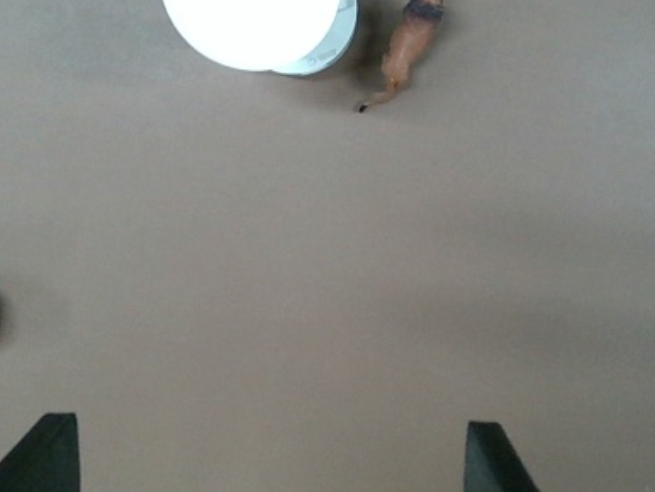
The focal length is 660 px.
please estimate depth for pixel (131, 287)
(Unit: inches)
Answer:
Pixel (131, 287) sits about 26.9 inches away.
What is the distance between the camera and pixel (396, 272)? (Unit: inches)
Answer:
It's 26.3 inches away.
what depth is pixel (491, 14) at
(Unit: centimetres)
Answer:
Close to 61.3 centimetres.
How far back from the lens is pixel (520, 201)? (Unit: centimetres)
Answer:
Close to 64.8 centimetres.
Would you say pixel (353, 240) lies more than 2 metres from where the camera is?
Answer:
No
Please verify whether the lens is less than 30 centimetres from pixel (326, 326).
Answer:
No
